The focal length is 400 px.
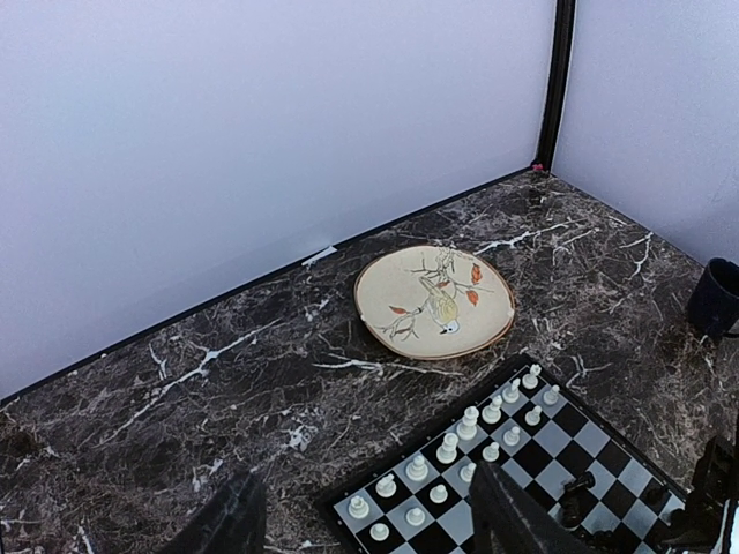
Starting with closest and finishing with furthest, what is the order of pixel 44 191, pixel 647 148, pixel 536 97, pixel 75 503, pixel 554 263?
pixel 75 503, pixel 44 191, pixel 554 263, pixel 647 148, pixel 536 97

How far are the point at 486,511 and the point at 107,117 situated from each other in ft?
1.537

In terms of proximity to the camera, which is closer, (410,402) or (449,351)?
(410,402)

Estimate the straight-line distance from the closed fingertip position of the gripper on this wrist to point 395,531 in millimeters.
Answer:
258

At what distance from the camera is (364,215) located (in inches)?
25.33

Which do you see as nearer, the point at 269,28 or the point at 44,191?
the point at 44,191

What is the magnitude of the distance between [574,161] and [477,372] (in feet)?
2.076

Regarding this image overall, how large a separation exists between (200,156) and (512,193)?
0.559 meters

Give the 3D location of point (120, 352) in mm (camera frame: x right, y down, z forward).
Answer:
(-328, 102, 470)

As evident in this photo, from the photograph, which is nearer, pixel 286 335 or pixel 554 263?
pixel 286 335

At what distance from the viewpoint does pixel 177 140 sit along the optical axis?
41.2 centimetres

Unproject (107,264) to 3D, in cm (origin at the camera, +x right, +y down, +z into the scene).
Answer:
(-32.2, -1.7, 43.8)

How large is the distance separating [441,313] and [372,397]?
140mm

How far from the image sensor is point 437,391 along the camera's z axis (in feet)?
1.361

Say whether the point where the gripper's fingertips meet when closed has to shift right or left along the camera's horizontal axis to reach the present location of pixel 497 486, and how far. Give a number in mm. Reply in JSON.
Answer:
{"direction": "right", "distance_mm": 28}

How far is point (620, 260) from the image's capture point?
555 mm

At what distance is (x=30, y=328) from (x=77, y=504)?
24.6 cm

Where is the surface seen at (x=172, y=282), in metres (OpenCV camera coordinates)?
(-0.259, 0.005, 0.509)

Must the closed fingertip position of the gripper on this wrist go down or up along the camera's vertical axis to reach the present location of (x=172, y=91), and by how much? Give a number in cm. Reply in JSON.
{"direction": "up", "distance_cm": 26.3}

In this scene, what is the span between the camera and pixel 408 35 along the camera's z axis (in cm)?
49.7

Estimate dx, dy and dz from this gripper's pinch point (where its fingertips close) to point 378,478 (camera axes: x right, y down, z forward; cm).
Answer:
(1.4, 12.8, 23.7)

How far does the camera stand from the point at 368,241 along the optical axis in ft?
2.032

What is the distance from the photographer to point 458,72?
584mm

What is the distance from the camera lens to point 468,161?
71.2cm

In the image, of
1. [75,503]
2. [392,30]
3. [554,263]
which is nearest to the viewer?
[75,503]

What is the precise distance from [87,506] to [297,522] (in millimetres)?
239

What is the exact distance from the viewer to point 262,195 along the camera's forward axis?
52.0cm
